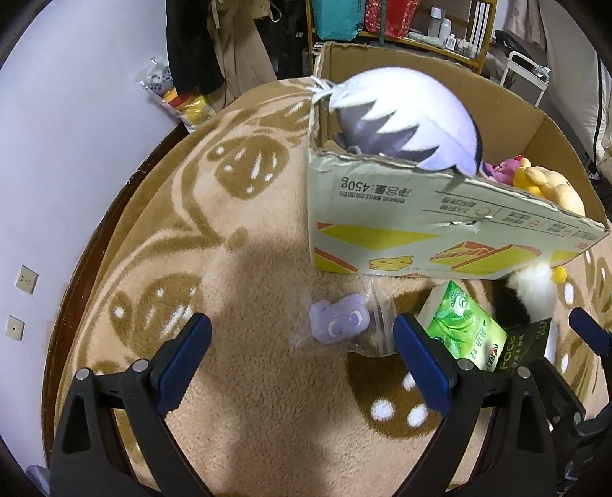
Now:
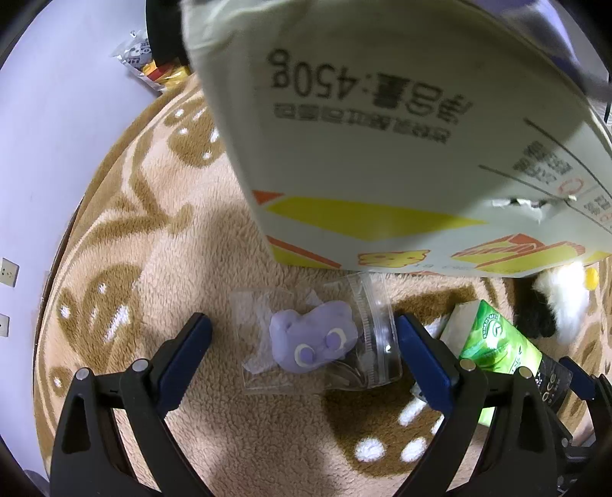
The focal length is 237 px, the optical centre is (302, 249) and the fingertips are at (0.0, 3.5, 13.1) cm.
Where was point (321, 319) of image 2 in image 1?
[346, 305]
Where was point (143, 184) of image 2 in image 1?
[197, 210]
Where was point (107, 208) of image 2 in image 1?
[163, 227]
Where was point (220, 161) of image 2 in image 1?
[264, 195]
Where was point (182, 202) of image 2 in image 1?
[235, 226]
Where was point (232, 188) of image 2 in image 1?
[278, 217]
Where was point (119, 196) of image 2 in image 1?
[175, 218]
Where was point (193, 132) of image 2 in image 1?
[237, 170]
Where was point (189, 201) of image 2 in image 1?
[242, 225]
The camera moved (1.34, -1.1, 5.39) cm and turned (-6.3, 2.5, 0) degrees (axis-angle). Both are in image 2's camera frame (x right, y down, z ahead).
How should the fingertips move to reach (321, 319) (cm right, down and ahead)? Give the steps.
In image 1: (346, 305)
Lens distortion: small
Corrected for the turn = (346, 305) rotated by (6.3, -2.5, 0) degrees = (335, 278)
Disparity in y = 278 - 319 = -41 px
Pixels from centre = 278 - 249 = 29 px
Depth = (focal length * move down - pixels from centre * move ahead) / disparity = (237 * (-1.1) - 29 * 5.39) / (-41) = (-260.7 - 156.31) / (-41) = -417.01 / (-41) = 10.2 cm
Right of the camera = (x - centre x) * depth / focal length = (321 - 302) * 10.2 / 237 = 0.8 cm
Down from the camera = (y - centre y) * depth / focal length = (319 - 249) * 10.2 / 237 = 3.0 cm
Offset = (right, down, depth) - fingertips = (0.8, 3.0, 10.2) - (0.0, 3.5, 13.1) = (0.8, -0.5, -2.9) cm
Would the fingertips close on that exact spot? maybe
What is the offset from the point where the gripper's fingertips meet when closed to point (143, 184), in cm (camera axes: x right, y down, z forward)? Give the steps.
In image 1: (197, 210)
Lens distortion: too large to triangulate
Depth: about 15.5 cm
Right of the camera: about -12.9 cm
Down from the camera: about -5.3 cm
Offset = (right, down, depth) - fingertips = (-12.9, -5.3, 15.5) - (0.0, 3.5, 13.1) = (-12.9, -8.8, 2.4) cm
Would the fingertips close on that exact spot? no
